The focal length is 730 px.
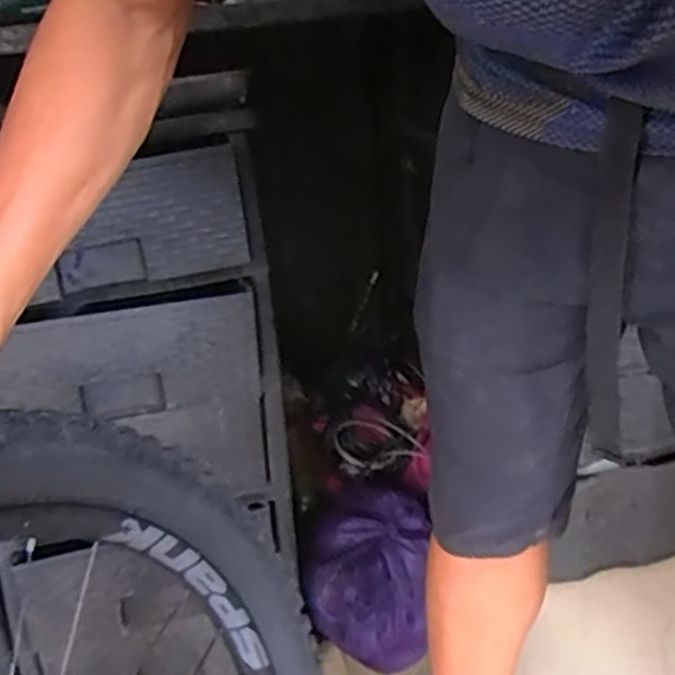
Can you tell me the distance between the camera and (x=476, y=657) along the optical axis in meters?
0.766

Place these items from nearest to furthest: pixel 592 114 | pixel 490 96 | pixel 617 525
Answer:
pixel 592 114 < pixel 490 96 < pixel 617 525

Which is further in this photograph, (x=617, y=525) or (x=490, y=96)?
(x=617, y=525)

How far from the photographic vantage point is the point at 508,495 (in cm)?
65.6

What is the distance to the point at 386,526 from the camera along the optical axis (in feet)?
3.556

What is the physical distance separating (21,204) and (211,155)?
33.8 centimetres

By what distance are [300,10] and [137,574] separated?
682mm

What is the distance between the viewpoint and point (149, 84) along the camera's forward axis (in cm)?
42.9

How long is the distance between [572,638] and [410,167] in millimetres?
758

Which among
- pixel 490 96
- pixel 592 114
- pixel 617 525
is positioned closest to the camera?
pixel 592 114

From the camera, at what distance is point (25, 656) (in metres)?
0.959

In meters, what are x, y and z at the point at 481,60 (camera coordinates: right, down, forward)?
(0.102, -0.199, 0.507)

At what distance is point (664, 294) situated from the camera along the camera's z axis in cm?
52.7

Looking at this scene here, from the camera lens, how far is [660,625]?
1.118 m

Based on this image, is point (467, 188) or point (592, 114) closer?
point (592, 114)

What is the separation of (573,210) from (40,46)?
1.207ft

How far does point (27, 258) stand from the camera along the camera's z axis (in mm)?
409

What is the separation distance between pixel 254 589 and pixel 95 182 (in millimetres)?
377

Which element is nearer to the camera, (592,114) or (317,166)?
(592,114)

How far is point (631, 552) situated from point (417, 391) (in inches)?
16.23

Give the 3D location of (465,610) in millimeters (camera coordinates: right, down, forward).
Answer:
(121, 257, 749)

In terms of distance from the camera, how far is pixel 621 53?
0.958 feet

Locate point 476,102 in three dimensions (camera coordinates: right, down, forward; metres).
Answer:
(0.104, -0.179, 0.536)
